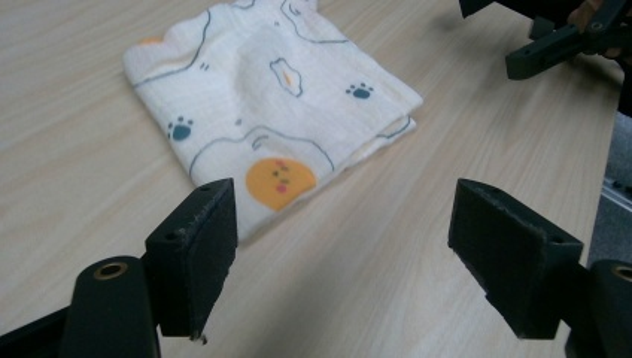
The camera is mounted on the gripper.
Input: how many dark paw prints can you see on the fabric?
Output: two paw prints
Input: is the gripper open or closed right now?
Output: it's open
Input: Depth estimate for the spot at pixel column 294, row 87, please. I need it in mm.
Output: 214 millimetres
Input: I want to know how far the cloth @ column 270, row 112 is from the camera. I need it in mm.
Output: 189 millimetres
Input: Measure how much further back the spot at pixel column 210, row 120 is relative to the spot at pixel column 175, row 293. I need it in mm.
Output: 117 millimetres
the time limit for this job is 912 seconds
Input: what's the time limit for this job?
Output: 912 seconds
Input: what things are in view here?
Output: a folded white patterned cloth on a light wood-look table, black gripper fingers at the bottom, and part of some black equipment at the top right.
